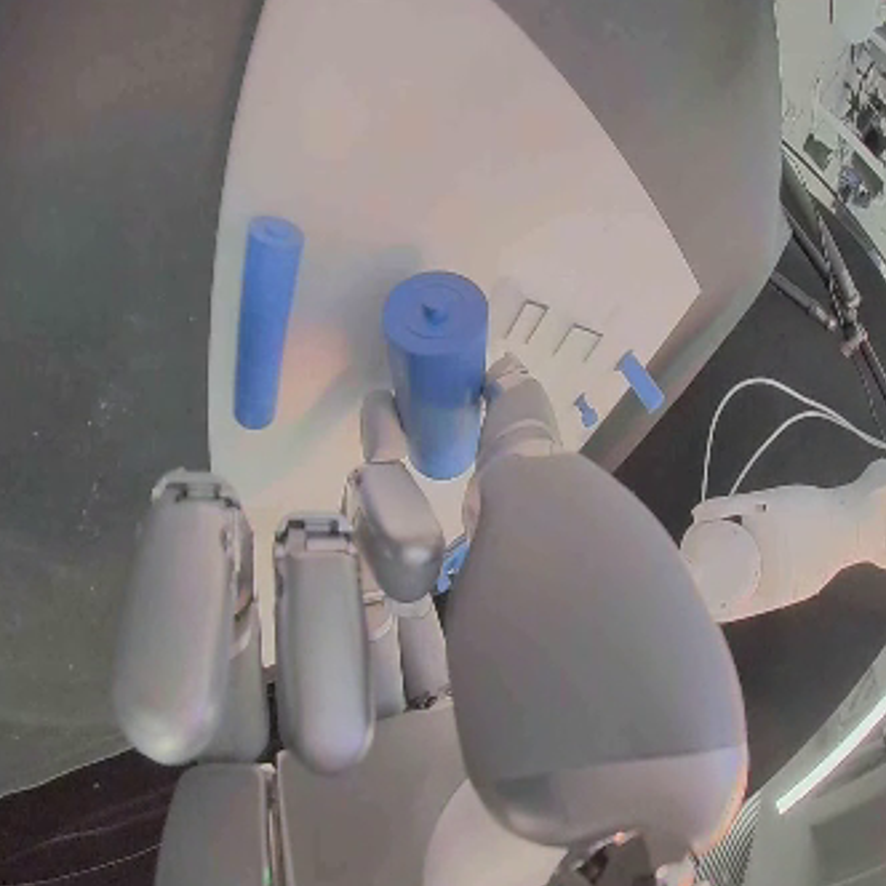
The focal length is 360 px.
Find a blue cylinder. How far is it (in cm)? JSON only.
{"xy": [273, 254], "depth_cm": 7.0}
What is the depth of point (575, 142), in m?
0.109
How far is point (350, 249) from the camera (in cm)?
9.5
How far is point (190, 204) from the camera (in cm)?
6.1
